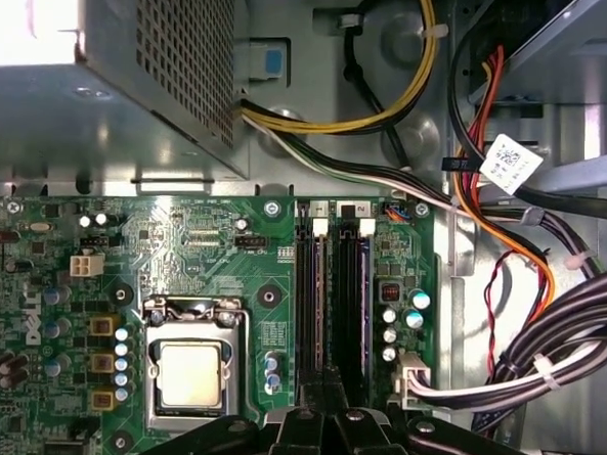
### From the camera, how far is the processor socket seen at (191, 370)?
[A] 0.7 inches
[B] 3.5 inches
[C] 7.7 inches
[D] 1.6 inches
[C] 7.7 inches

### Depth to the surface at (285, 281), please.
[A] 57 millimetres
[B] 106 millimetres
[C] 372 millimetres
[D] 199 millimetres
[D] 199 millimetres

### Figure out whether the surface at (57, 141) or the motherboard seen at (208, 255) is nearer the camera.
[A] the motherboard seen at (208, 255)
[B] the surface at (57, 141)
[B] the surface at (57, 141)

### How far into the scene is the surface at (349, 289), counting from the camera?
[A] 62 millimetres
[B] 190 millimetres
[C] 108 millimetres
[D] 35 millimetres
[B] 190 millimetres

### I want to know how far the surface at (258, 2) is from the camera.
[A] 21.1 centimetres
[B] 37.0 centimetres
[A] 21.1 centimetres

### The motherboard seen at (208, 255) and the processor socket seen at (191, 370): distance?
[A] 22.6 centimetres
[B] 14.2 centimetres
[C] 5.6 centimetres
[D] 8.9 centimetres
[C] 5.6 centimetres

